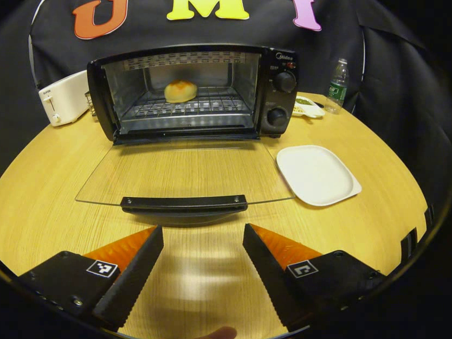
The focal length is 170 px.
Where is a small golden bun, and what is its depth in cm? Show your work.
Location: (180, 90)
Edges: (163, 91), (197, 91)
Apparent span = 197 - 163 = 34 px
Real span ~ 6.9 cm
Distance from the camera = focal length * real span / apparent span = 170 * 6.9 / 34 = 34.5 cm
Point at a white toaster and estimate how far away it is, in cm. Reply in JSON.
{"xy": [63, 98], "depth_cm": 34.5}
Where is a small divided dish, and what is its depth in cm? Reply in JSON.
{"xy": [307, 107], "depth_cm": 41.2}
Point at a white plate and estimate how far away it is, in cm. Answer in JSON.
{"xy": [316, 174], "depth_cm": 23.6}
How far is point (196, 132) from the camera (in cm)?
29.6
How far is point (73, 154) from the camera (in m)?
0.302
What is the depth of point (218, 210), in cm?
16.6
